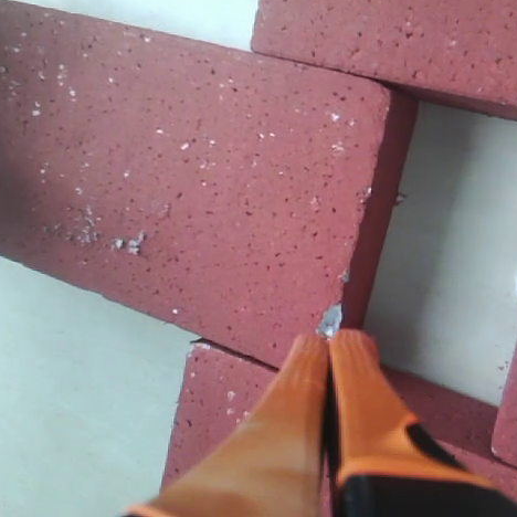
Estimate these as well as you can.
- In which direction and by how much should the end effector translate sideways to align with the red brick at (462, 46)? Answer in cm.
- right by 4.6 cm
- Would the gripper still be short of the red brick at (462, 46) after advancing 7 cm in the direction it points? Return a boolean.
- true
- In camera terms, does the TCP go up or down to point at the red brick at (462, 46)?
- up
